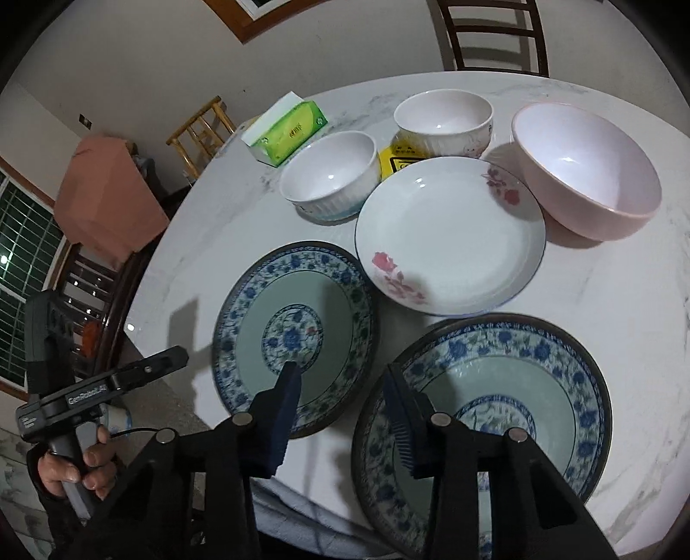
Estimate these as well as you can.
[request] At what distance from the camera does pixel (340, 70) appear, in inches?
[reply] About 33 inches.
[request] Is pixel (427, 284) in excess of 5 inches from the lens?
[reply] Yes.
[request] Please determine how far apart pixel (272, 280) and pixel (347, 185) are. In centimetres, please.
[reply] Estimated: 13 centimetres.
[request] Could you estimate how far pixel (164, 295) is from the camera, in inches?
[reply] 17 inches, roughly.
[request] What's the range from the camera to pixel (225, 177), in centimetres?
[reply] 51 centimetres, roughly.
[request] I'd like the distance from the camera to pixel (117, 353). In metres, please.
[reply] Around 1.61 metres.
